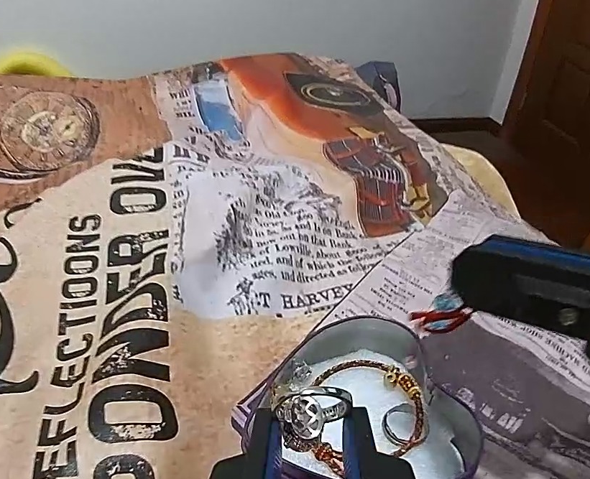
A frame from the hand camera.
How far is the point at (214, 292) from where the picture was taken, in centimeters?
25.3 centimeters
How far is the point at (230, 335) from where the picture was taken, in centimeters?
23.5 centimeters
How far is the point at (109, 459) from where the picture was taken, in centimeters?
14.9 centimeters
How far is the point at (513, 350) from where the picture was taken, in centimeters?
23.7 centimeters
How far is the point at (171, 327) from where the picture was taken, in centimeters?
21.2 centimeters
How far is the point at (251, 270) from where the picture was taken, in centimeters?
27.3 centimeters
